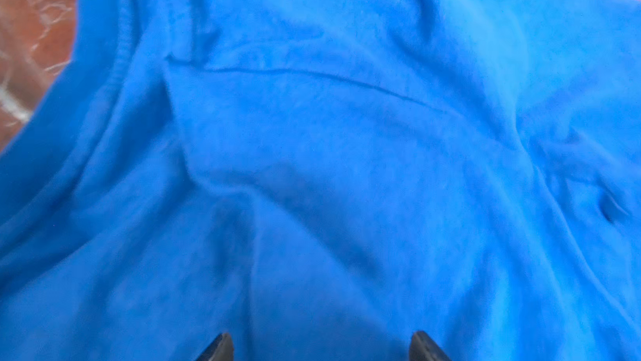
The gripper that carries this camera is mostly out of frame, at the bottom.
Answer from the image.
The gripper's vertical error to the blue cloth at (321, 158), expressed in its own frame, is 5.0 centimeters up.
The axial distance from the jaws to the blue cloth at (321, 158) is 4.8 centimeters.
